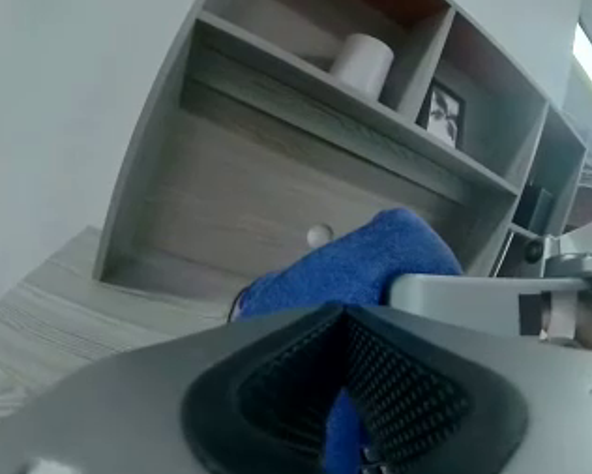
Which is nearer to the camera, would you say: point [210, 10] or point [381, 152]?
Point [210, 10]

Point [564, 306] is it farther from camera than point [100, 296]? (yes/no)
No

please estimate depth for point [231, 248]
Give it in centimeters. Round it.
50 cm

